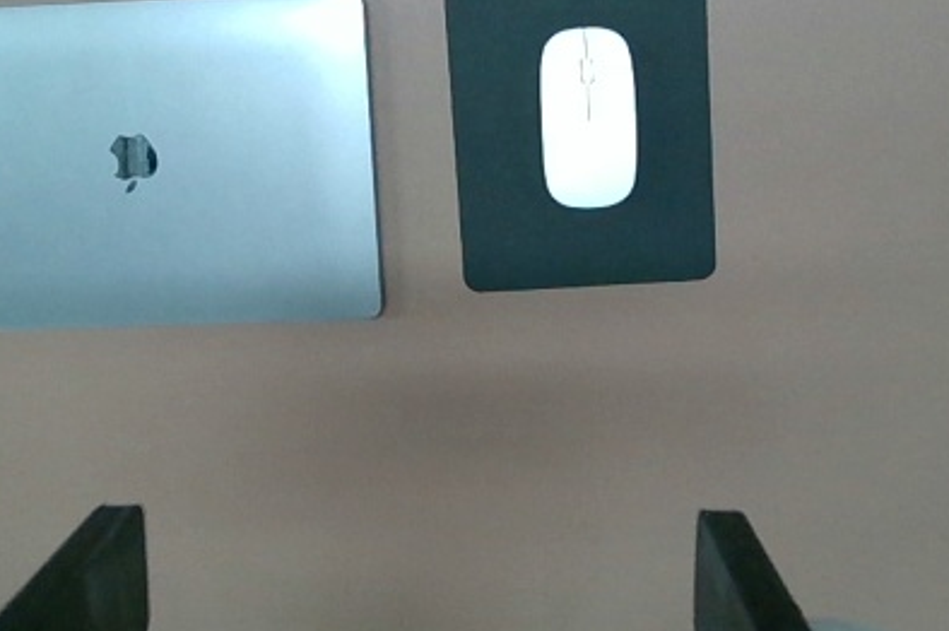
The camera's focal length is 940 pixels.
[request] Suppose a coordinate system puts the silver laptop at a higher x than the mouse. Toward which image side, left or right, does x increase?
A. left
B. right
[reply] A
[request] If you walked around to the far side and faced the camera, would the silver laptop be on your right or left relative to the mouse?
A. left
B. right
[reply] B
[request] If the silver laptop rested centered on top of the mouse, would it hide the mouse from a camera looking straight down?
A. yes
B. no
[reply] A
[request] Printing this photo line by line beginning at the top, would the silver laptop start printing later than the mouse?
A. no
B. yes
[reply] B
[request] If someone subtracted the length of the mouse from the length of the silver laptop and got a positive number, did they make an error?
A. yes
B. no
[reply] B
